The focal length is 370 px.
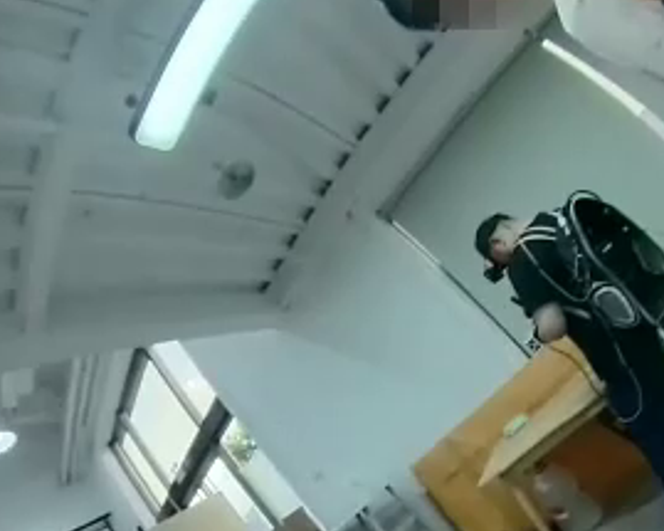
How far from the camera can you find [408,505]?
243.9 cm

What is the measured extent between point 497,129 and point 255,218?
1968mm

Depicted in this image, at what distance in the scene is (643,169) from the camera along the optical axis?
2.31 m

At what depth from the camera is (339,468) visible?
3086mm

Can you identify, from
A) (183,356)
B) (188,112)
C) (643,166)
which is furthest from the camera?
(183,356)

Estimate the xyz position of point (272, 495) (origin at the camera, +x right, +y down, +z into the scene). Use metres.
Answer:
(-0.820, 2.811, 4.062)

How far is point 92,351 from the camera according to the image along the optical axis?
208.3 cm

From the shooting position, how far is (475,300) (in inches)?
109.55

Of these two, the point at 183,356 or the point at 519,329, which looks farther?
the point at 183,356

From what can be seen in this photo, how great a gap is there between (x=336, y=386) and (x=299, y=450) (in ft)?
2.76

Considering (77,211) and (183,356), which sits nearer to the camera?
(77,211)

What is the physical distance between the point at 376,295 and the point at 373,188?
0.88 m

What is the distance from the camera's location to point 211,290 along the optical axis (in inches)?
119.74

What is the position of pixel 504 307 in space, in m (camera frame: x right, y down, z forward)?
(1.280, 0.252, 2.652)

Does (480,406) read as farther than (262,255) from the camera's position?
No

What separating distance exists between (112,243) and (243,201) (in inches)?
36.34

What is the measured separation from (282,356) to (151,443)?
13.088 feet

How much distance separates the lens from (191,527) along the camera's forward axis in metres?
3.40

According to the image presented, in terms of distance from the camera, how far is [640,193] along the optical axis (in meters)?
2.30

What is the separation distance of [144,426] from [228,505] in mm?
2843

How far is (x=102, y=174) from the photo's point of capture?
1894 mm

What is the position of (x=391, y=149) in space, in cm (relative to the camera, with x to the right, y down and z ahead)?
(44.8, -92.6, 308.4)

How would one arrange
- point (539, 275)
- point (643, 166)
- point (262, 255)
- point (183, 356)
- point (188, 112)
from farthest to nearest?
point (183, 356)
point (262, 255)
point (643, 166)
point (188, 112)
point (539, 275)
